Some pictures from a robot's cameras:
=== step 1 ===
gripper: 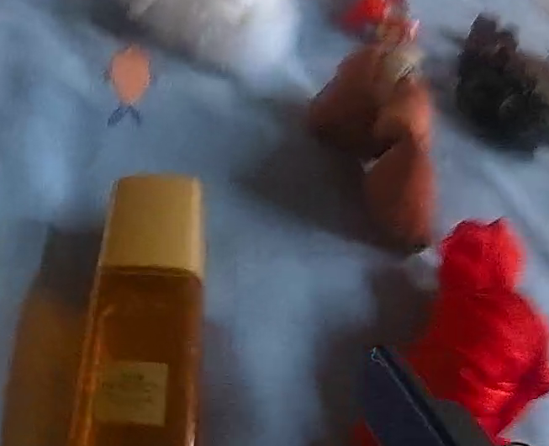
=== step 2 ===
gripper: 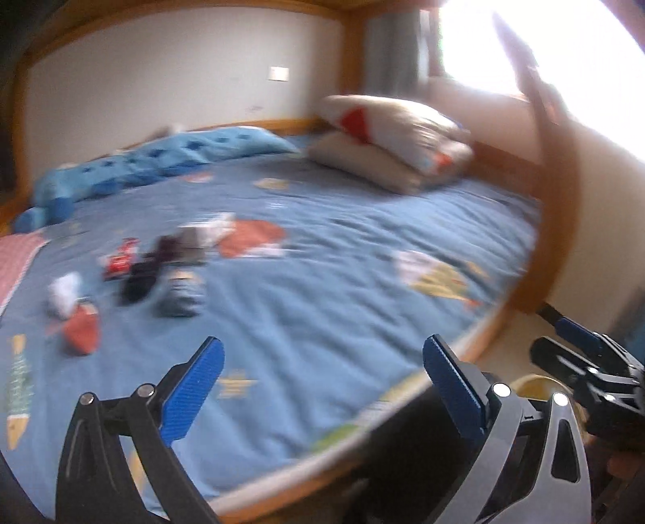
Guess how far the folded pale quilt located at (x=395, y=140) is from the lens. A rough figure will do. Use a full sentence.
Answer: Measured from the camera, the folded pale quilt located at (x=395, y=140) is 0.67 metres away.
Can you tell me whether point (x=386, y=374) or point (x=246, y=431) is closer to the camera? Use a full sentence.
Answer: For point (x=386, y=374) versus point (x=246, y=431), closer to the camera is point (x=246, y=431).
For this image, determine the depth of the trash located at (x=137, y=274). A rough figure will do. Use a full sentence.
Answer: Along the camera's viewing axis, the trash located at (x=137, y=274) is 0.30 metres out.
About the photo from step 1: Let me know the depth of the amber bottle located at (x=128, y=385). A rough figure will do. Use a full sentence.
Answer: From where the picture was taken, the amber bottle located at (x=128, y=385) is about 0.11 metres away.
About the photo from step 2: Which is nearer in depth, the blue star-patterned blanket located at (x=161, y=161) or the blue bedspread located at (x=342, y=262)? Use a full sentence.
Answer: Comparing the blue star-patterned blanket located at (x=161, y=161) with the blue bedspread located at (x=342, y=262), the nearer to the camera is the blue bedspread.
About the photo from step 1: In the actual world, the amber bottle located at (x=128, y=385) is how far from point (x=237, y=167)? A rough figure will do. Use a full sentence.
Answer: From the amber bottle located at (x=128, y=385) to point (x=237, y=167) it is 0.11 metres.
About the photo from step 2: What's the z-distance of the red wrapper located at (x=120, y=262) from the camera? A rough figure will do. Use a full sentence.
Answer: The red wrapper located at (x=120, y=262) appears at a camera distance of 0.34 metres.
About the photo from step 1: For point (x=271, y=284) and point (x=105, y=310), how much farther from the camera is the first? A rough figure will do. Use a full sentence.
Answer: The camera's distance to point (x=271, y=284) is greater than its distance to point (x=105, y=310) by 0.04 metres.
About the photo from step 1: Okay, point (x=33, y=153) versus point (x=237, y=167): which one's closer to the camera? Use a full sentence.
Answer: Of point (x=33, y=153) and point (x=237, y=167), the lower depth value goes to point (x=33, y=153).
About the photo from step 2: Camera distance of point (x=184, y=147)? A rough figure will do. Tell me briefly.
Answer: Along the camera's viewing axis, point (x=184, y=147) is 0.87 metres out.
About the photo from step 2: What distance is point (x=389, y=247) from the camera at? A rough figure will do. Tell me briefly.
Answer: The distance between the lens and point (x=389, y=247) is 0.44 metres.
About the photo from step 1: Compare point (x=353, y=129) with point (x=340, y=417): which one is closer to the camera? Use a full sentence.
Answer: From the camera's viewpoint, the closer of point (x=353, y=129) and point (x=340, y=417) is point (x=340, y=417).
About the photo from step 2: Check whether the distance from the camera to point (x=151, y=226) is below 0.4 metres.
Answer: no
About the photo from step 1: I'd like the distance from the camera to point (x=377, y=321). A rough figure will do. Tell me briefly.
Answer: The range from the camera to point (x=377, y=321) is 0.17 metres.
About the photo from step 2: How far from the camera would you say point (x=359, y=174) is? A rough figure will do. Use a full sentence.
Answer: Judging by eye, point (x=359, y=174) is 0.81 metres from the camera.
